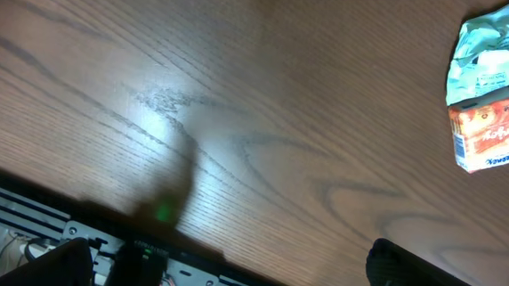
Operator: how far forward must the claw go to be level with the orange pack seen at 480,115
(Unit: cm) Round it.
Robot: Around 19 cm
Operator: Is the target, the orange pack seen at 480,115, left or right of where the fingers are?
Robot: Right
